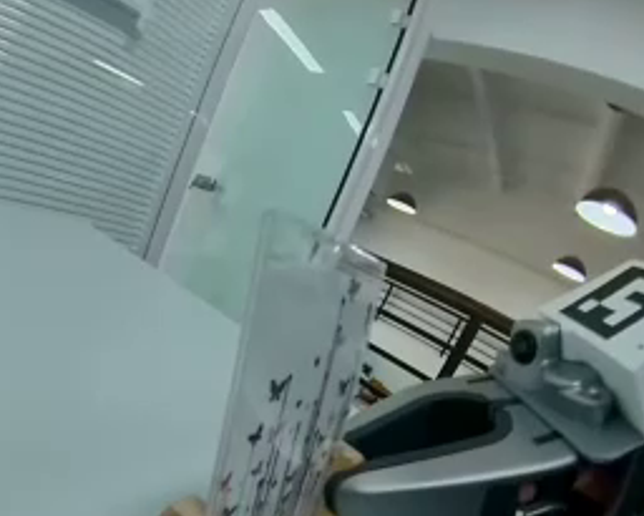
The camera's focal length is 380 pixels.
At what distance from the camera does the surface at (x=49, y=313) appear? In metres, please. Digits only.
Answer: 0.279
Find the distance between the surface at (x=1, y=492) and the camera. In metres, please. Digits only.
Answer: 0.102
Tell me whether the surface at (x=119, y=192) is closer to the camera than the surface at (x=300, y=200).
Answer: yes
Could you check which is nearer to the camera, the surface at (x=496, y=152) or the surface at (x=104, y=482)?
Answer: surface at (x=104, y=482)
